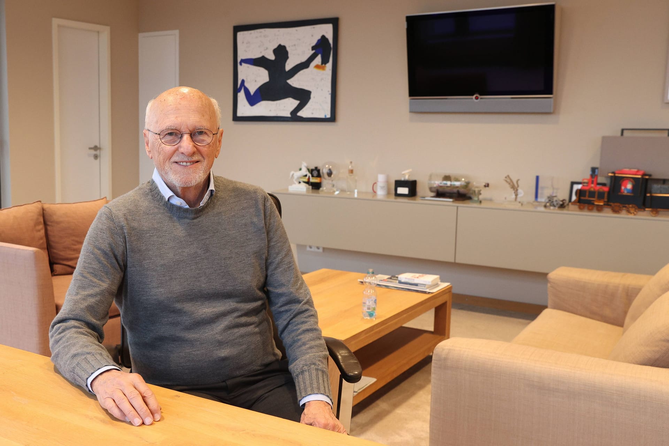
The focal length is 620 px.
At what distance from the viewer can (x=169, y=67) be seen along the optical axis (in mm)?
5859

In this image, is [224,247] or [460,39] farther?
[460,39]

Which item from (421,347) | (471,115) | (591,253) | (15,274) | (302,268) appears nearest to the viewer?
(15,274)

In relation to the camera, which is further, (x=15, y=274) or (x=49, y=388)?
(x=15, y=274)

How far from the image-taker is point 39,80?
5.32m

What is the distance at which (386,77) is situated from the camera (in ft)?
15.6

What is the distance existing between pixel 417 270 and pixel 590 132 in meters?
1.57

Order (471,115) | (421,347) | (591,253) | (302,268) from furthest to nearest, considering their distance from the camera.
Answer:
(302,268)
(471,115)
(591,253)
(421,347)

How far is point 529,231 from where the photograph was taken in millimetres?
3947

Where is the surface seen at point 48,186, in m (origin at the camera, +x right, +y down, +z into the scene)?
(-2.53, -0.32, 5.47)

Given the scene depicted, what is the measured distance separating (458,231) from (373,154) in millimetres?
1089

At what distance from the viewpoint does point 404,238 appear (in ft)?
14.4

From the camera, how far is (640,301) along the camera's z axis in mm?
2379

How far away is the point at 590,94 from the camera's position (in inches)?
161

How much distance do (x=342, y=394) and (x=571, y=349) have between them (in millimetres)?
1012

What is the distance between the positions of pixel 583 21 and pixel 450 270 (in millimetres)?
1936

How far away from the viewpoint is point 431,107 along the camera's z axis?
4551 millimetres

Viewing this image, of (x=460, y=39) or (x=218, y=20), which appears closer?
(x=460, y=39)

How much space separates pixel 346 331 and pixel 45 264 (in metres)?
1.29

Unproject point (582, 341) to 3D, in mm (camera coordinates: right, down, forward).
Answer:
(961, 460, 2396)

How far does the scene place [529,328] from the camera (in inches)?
102

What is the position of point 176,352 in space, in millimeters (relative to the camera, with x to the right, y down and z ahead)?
(-408, 334, 1594)

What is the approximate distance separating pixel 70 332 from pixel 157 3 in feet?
17.0
